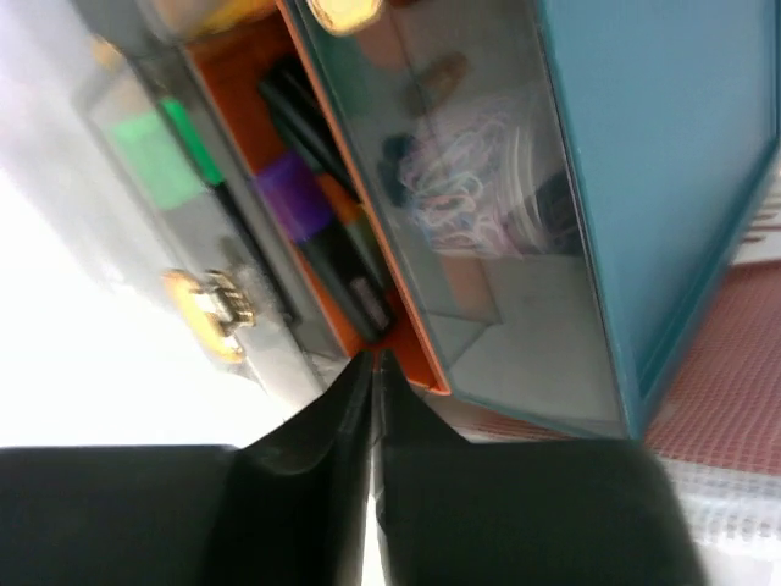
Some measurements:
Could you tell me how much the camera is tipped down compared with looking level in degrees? 46 degrees
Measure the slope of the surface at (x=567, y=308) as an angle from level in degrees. 89 degrees
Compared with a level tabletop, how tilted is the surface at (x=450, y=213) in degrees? 90 degrees
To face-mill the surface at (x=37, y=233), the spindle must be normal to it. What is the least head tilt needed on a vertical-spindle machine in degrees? 0 degrees
